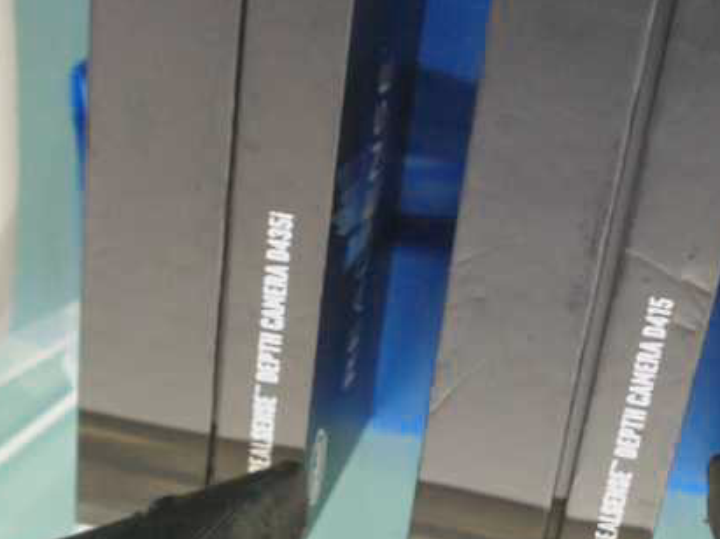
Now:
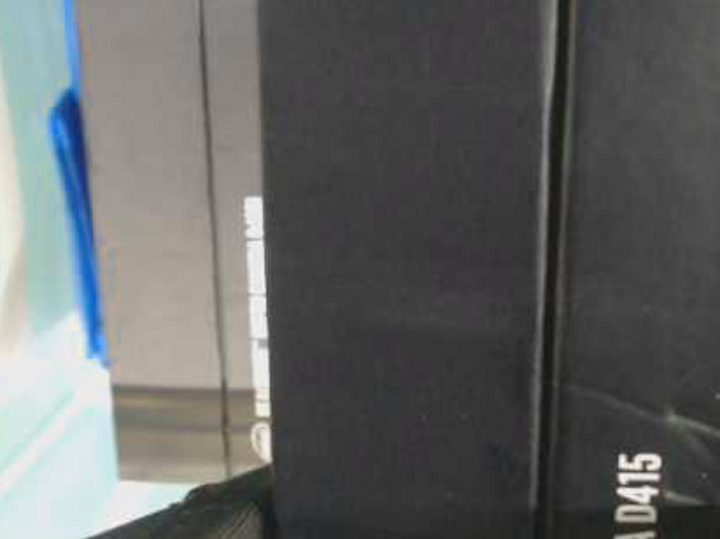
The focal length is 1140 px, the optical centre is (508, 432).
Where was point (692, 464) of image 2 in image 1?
moved
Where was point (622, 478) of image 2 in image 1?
moved
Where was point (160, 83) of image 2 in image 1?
[180, 54]
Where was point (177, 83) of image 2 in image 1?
[201, 57]
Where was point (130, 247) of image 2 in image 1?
[121, 250]
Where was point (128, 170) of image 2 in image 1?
[129, 156]
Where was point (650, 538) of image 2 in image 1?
moved
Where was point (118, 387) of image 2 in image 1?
[88, 413]
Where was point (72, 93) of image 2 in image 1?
hidden
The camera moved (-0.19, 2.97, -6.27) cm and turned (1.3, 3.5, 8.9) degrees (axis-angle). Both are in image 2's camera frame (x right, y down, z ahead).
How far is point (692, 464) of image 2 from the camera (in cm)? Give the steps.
In image 1: it moved, so can't triangulate
Depth ≈ 12.7 cm
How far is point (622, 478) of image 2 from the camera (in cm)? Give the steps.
In image 1: it moved, so can't triangulate
Depth ≈ 12.7 cm
